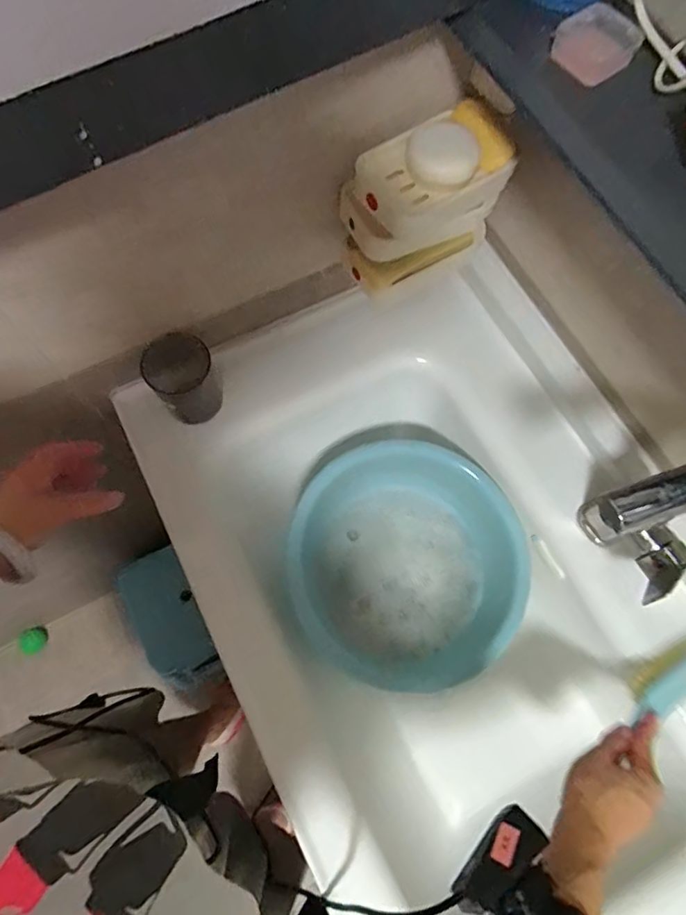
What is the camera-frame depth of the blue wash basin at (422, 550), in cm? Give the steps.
Edges: (406, 437), (406, 692)
Real size across the view ≈ 30.8 cm
Size in the image = 692 - 437 = 255 px
Focal length ≈ 540 px
Depth = focal length × real size / size in the image = 540 × 30.8 / 255 = 65.2 cm
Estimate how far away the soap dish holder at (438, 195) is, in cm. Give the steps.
Edges: (345, 241), (516, 150)
Real size across the view ≈ 19.2 cm
Size in the image = √((516 - 345)² + (241 - 150)²) = 194 px
Depth = focal length × real size / size in the image = 540 × 19.2 / 194 = 53.4 cm
